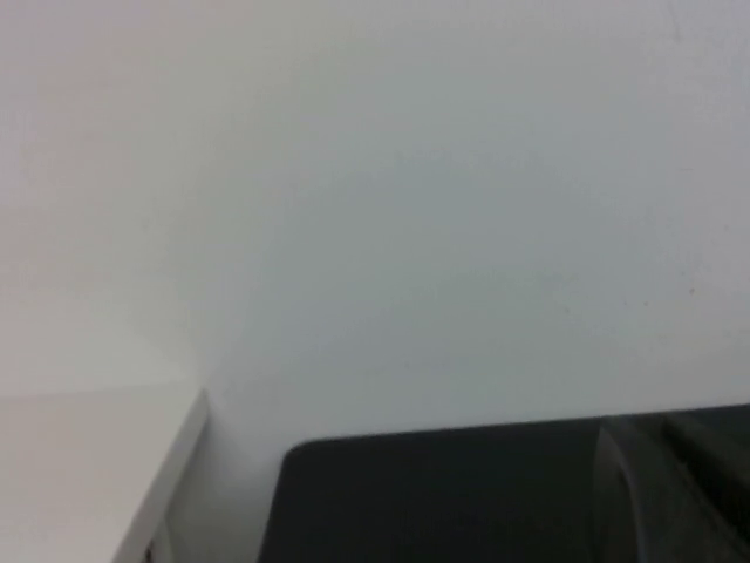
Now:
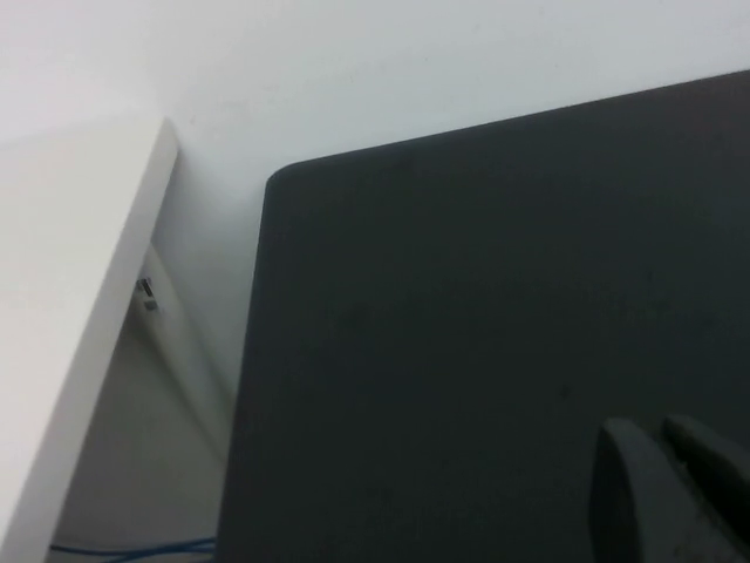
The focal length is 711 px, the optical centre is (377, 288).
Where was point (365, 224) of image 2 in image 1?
[374, 514]
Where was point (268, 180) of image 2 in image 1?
[285, 454]
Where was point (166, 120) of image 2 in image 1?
[203, 391]
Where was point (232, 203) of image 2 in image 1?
[247, 472]
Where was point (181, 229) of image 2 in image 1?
[192, 493]
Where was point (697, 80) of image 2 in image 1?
[696, 408]
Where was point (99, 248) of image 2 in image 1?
[116, 513]
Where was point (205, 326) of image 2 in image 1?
out of view
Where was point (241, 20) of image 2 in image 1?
[287, 313]
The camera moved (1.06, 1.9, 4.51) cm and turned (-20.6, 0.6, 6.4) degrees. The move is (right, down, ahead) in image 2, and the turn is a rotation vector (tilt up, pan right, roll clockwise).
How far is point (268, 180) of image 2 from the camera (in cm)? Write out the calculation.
Match in image 1: (285, 454)
Lens distortion: small
Without the rotation = (285, 454) rotated by (20.6, -0.6, -6.4) degrees = (284, 205)
Disparity in y = 205 − 180 = 25 px
Pixels from centre = 205 − 288 = -83 px
Depth = (focal length × move down − pixels from centre × move ahead) / disparity = (711 × 1.9 − (-83) × 4.51) / 25 = (1350.9 − (-374.33)) / 25 = 1725.23 / 25 = 69.0 cm
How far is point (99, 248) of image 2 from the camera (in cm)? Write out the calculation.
Match in image 1: (116, 513)
Lens distortion: small
Without the rotation = (116, 513) rotated by (20.6, -0.6, -6.4) degrees = (133, 278)
Disparity in x = 133 − 99 = 34 px
Pixels from centre = 133 − 377 = -244 px
Depth = (focal length × move right − pixels from centre × move ahead) / disparity = (711 × 1.06 − (-244) × 4.51) / 34 = (753.66 − (-1100.44)) / 34 = 1854.1 / 34 = 54.5 cm
